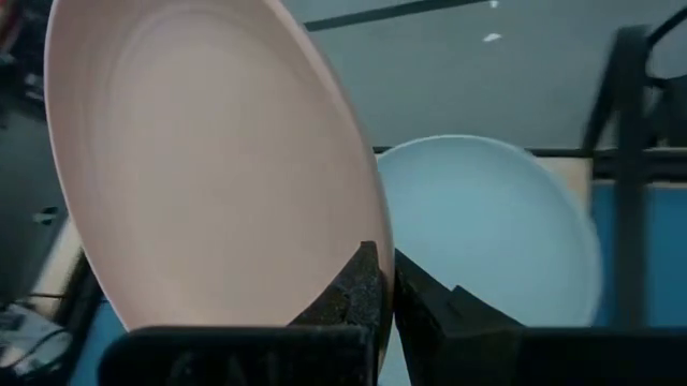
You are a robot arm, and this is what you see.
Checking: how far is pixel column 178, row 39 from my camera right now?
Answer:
143 millimetres
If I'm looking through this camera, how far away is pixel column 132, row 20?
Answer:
147 millimetres
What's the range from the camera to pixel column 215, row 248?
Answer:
166 millimetres
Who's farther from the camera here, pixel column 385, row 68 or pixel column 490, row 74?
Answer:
pixel column 385, row 68
